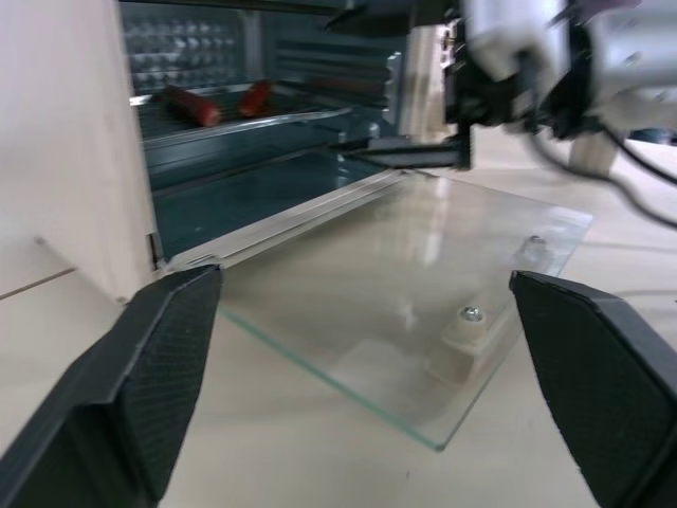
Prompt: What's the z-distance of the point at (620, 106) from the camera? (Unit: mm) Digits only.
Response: 223

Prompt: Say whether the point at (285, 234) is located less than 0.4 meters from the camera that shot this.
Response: Yes.

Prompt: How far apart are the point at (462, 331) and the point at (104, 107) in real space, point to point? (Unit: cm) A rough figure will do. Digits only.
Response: 22

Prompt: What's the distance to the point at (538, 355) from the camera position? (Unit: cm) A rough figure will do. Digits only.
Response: 9

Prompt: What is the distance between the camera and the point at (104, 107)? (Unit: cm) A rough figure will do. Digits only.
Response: 17

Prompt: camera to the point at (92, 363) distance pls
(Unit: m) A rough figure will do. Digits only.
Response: 0.06

